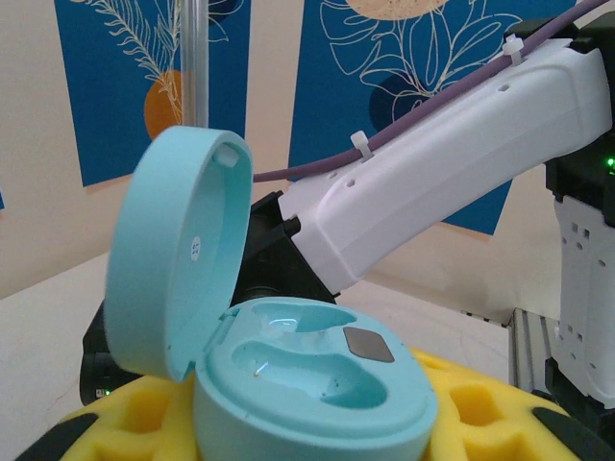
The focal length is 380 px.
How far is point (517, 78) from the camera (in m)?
0.195
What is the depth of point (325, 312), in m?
0.101
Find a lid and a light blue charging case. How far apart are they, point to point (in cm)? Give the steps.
Lid: at (150, 302), depth ≈ 6.2 cm
Light blue charging case: at (302, 379), depth ≈ 7.4 cm
Difference across the image ≈ 3.1 cm
Depth difference = 7.4 - 6.2 = 1.2 cm
Distance = √(difference across the image² + depth difference²) = √(3.1² + 1.2²) = 3.3 cm
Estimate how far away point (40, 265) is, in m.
0.619
